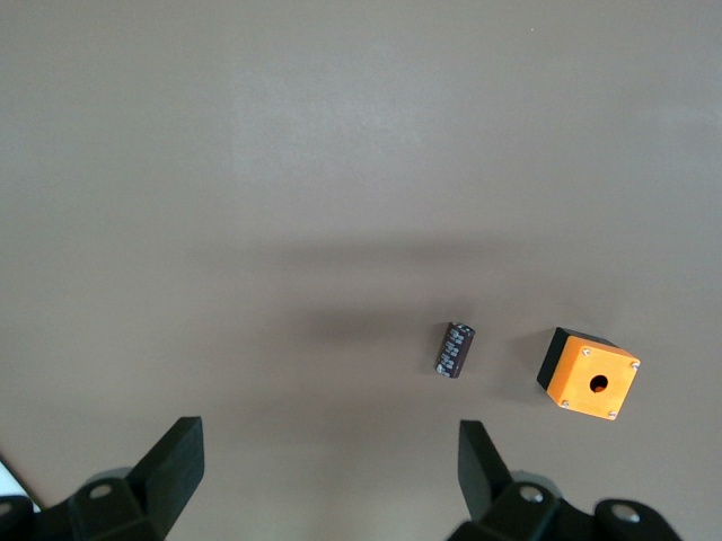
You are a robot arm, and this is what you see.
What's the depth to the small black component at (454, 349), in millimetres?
Roughly 521 mm from the viewpoint.
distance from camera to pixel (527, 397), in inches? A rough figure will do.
That's 22 in.
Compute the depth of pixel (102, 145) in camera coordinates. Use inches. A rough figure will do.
The camera is 19 in from pixel (102, 145).
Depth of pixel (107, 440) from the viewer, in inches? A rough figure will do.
22 in from the camera.
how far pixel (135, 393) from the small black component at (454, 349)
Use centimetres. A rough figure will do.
My estimate is 40 cm.
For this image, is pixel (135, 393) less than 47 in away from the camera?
yes
